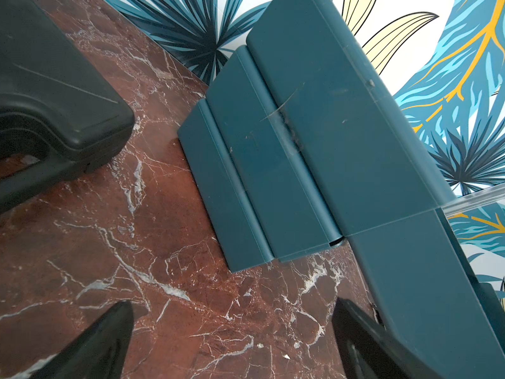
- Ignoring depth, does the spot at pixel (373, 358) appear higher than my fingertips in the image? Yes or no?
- no
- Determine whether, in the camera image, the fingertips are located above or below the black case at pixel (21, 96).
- below
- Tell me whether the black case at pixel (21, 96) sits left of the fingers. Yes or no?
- yes
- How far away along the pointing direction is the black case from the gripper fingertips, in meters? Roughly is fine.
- 0.09 meters
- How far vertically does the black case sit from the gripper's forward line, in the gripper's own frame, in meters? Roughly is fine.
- 0.08 meters up
